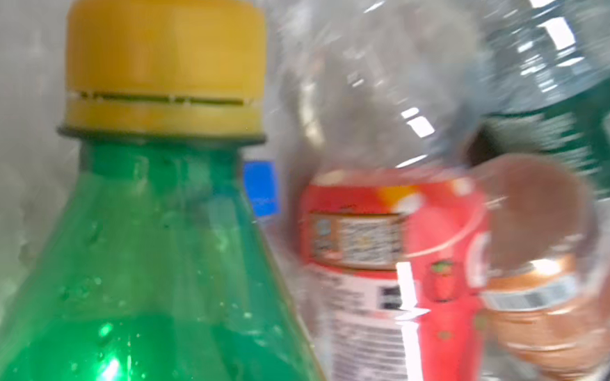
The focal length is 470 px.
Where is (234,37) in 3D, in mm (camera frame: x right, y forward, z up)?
(-10, 64, 19)

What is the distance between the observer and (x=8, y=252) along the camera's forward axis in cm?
13.5

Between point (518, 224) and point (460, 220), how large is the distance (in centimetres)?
5.2

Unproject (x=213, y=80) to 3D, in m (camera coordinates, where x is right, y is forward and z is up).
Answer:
(-0.013, 0.063, 0.014)

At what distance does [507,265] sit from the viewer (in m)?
0.20

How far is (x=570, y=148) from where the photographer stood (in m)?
0.23

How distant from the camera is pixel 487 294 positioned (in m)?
0.21

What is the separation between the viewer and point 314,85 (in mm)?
206

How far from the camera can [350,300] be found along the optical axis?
0.17m

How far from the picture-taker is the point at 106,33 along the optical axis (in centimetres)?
5.9

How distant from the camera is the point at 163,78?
60mm

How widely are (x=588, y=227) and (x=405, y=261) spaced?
2.99 inches

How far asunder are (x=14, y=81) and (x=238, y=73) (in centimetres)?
10.7

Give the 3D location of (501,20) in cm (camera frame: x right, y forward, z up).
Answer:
(6.5, 20.0, 5.6)

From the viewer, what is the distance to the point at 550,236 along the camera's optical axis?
0.20 m

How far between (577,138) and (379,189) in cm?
9.6
